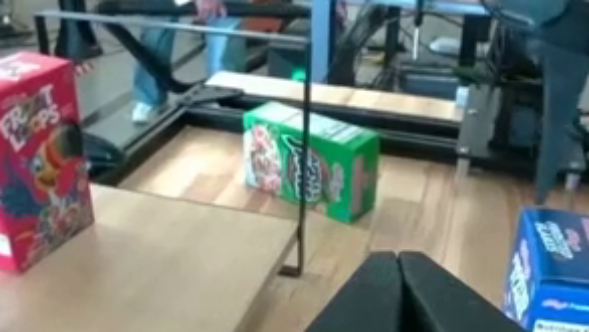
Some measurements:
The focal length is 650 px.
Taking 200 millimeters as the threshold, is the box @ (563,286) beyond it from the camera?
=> Yes.
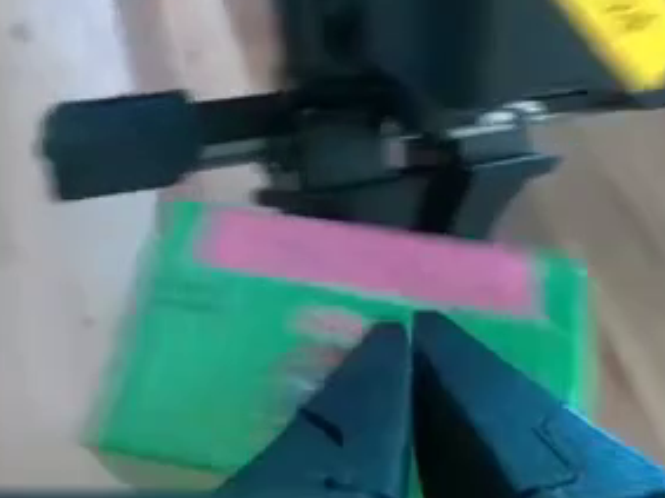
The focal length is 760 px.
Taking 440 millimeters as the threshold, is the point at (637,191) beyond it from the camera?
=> No.
